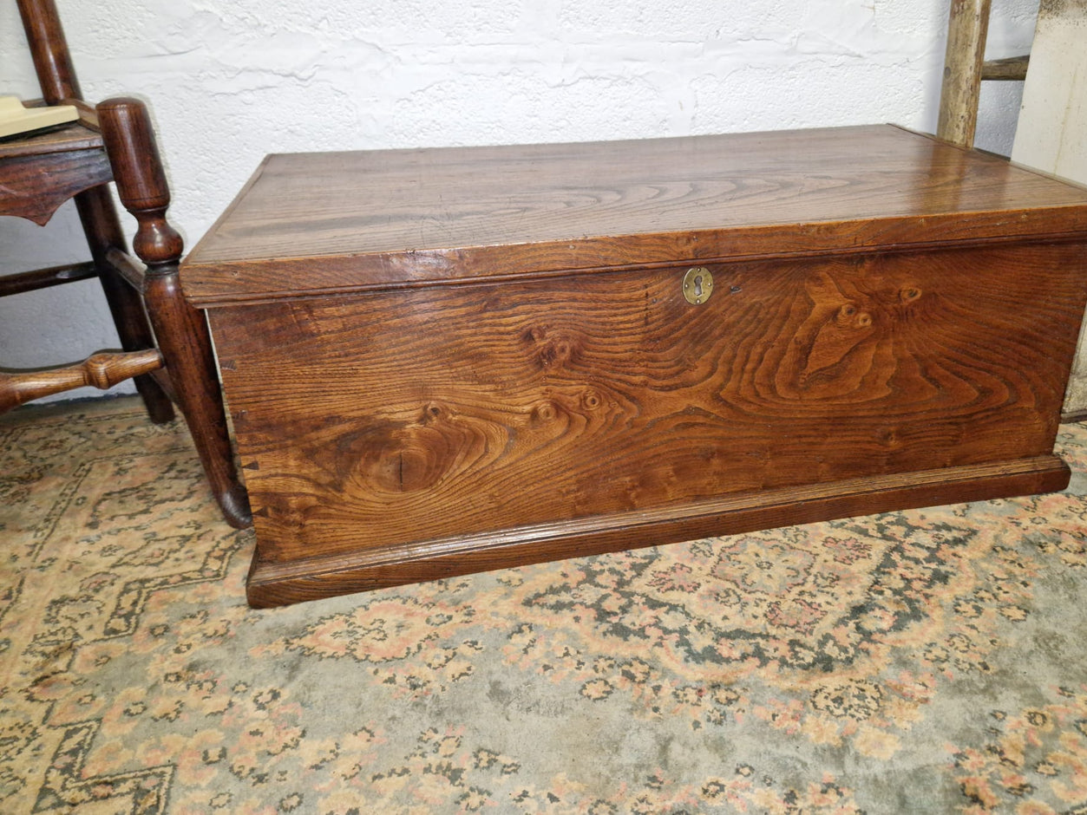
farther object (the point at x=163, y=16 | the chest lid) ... point at x=163, y=16
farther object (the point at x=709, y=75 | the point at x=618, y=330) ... point at x=709, y=75
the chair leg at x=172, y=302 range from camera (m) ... 1.060
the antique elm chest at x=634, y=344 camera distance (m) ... 1.034
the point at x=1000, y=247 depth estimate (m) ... 1.083
